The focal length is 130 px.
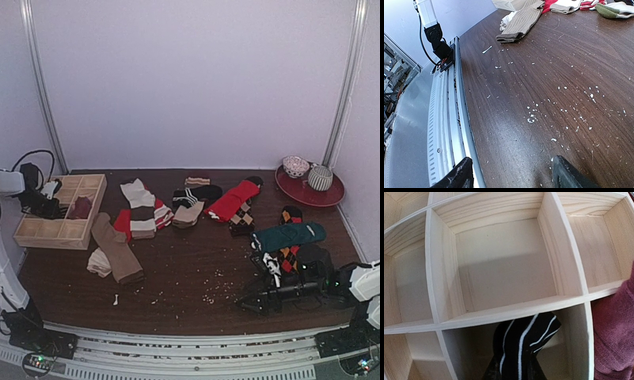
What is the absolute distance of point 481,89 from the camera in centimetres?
26.8

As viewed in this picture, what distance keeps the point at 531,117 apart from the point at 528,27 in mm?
236

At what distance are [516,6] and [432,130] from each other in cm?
47.7

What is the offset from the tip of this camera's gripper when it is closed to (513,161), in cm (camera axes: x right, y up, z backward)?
(0.2, -3.3, -6.3)

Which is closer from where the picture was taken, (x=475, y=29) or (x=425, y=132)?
(x=425, y=132)

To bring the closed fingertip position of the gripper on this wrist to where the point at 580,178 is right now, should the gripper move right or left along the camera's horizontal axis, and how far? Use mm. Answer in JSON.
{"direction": "right", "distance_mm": 39}

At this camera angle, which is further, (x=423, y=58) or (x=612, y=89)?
(x=423, y=58)

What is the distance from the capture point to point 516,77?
0.779ft

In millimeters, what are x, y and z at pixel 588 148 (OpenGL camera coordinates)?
(86, -61, -122)

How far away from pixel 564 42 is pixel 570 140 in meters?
0.179

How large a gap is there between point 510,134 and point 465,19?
2.127ft

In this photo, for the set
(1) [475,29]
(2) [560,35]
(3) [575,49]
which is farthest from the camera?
(1) [475,29]

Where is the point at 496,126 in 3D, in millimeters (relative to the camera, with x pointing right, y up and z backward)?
(-22, -51, -199)

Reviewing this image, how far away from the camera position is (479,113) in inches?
9.15

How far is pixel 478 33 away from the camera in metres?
0.485

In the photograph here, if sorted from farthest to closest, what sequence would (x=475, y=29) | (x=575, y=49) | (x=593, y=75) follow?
(x=475, y=29) → (x=575, y=49) → (x=593, y=75)

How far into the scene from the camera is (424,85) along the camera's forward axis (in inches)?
18.69

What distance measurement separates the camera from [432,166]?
207 millimetres

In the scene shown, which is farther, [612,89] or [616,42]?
[616,42]

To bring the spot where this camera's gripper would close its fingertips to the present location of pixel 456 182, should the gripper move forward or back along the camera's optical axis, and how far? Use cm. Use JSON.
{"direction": "back", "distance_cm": 3.4}

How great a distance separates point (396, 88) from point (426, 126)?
3.767 feet

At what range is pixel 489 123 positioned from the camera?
20.9 cm

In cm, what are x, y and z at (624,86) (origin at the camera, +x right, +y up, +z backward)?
(15.2, 0.9, -13.1)

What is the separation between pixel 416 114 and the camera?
0.376 m

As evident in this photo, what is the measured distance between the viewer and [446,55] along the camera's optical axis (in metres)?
0.463

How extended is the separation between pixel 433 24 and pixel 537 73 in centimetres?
41.7

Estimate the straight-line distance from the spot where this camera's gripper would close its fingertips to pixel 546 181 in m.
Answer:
0.066
